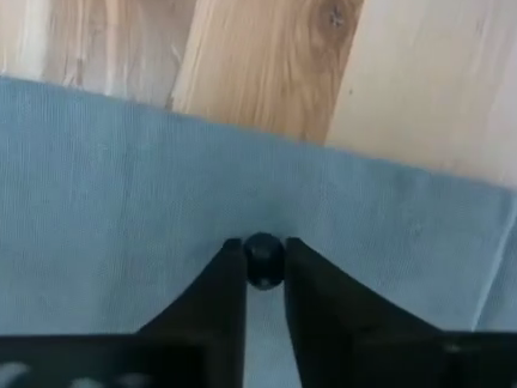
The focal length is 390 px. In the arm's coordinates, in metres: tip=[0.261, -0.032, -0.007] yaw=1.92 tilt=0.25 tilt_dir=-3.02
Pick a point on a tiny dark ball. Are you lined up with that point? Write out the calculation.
Tiny dark ball: at (261, 258)
Where the gripper would land: (262, 256)
Offset right in the picture ≈ -0.001 m
Offset up in the picture ≈ 0.000 m
Picture right, in the arm's axes = (cos(yaw), sin(yaw)) = (cos(1.92), sin(1.92)) = (-0.342, 0.940)
Picture up, in the arm's axes = (-sin(yaw), cos(yaw)) = (-0.940, -0.342)
Move = offset right * picture right + offset up * picture up = -0.001 * (-0.342, 0.940) + 0.000 * (-0.940, -0.342) = (0.000, -0.001) m
New position = tip + move = (0.261, -0.032) + (0.000, -0.001) = (0.261, -0.033) m
Distance to move = sqrt(0.000^2 + (-0.001)^2) = 0.001 m
Lined up (within 0.02 m)? 0.001 < 0.02, so yes
